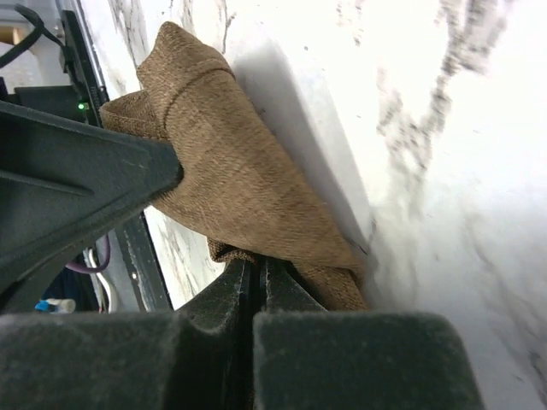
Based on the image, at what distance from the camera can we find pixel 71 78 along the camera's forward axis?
1.142 ft

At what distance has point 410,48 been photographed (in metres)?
0.09

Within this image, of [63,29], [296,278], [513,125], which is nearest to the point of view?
[513,125]

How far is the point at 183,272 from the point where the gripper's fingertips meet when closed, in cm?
14.5

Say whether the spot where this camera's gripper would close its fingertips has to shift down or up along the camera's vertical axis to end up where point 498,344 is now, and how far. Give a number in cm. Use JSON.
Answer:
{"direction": "down", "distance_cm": 1.7}

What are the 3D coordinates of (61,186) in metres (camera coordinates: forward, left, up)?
(0.119, 0.077, 0.007)

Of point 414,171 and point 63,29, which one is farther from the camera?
point 63,29

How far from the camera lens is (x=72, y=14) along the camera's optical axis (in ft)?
1.09

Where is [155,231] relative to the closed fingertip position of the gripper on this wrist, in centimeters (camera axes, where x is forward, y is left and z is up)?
(15.1, 10.2, -0.2)

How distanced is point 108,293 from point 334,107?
0.58 metres

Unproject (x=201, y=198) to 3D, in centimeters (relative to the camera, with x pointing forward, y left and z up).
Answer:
(11.4, 2.6, 0.3)

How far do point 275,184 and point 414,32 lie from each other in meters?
0.06

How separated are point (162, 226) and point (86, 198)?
0.17 m

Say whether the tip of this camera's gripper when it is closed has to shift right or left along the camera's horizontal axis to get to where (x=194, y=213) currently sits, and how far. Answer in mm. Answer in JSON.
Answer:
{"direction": "left", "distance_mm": 23}

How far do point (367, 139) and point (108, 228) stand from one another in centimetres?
10.3

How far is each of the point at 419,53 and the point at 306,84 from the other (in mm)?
42

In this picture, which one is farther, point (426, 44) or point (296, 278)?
point (296, 278)

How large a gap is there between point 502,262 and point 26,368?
0.310 ft

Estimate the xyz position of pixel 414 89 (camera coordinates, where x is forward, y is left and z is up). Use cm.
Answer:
(8.8, -3.7, 3.1)

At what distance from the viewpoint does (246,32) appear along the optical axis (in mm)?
134

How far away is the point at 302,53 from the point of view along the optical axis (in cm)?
11.5

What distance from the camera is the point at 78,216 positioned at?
0.12 meters

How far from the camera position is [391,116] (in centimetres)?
9.5

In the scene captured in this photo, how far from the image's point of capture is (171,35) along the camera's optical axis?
0.386 ft

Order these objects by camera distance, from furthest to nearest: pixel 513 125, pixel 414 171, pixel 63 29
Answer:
pixel 63 29, pixel 414 171, pixel 513 125

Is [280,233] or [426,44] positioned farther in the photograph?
[280,233]

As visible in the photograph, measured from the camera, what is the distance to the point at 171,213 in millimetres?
127
